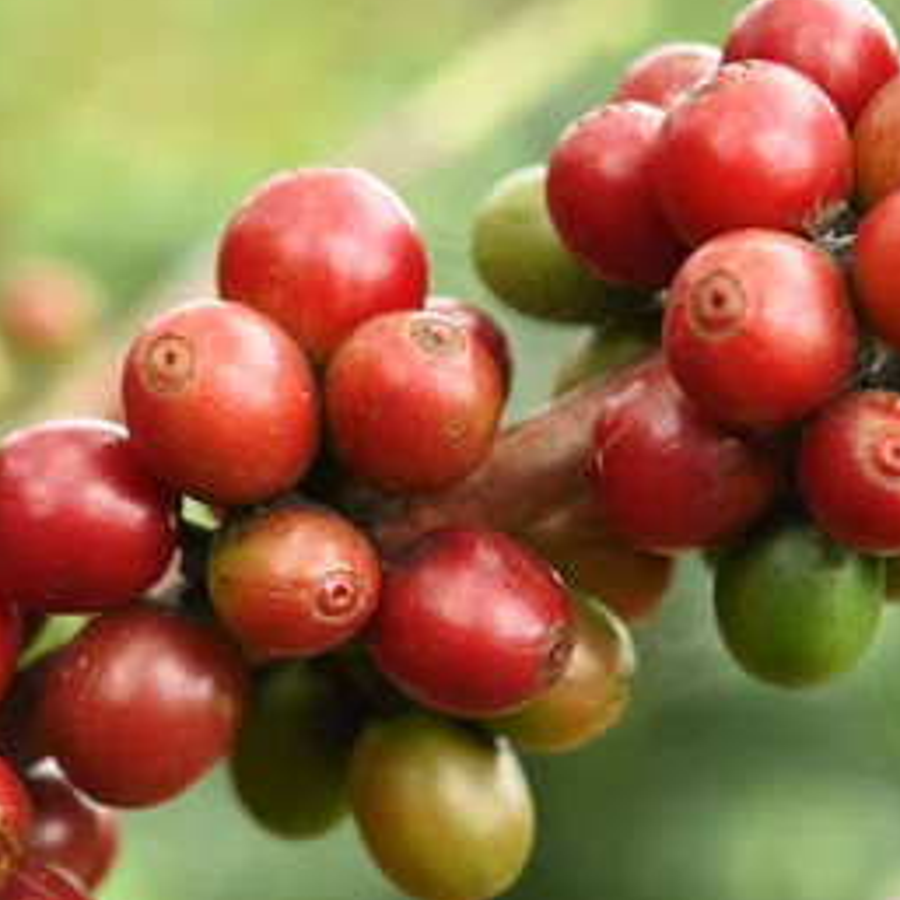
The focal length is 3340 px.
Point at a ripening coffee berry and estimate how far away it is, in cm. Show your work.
Location: (323, 257)
Opposite edges: (218, 253), (428, 260)
Size in the image = √((428 - 218)² + (260 - 253)²) = 210 px
True size ≈ 1.4 cm
Depth = focal length × true size / size in the image = 3340 × 1.4 / 210 = 22.3 cm
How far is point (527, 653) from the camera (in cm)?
21.2
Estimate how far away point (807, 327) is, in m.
0.205
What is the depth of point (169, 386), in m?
0.211
